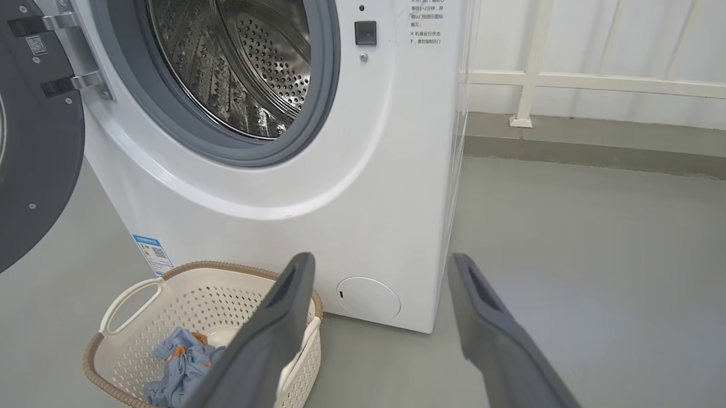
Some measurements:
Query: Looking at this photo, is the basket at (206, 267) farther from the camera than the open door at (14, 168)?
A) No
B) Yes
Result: B)
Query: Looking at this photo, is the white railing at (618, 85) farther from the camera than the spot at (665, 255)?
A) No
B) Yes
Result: B)
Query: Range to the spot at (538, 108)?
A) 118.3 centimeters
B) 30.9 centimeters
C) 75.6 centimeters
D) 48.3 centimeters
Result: A)
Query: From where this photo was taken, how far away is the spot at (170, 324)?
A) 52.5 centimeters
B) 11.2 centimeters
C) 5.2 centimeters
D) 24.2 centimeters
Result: A)
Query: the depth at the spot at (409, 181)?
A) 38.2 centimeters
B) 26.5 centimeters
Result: A)
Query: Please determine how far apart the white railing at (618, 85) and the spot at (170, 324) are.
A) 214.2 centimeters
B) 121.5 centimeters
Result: B)
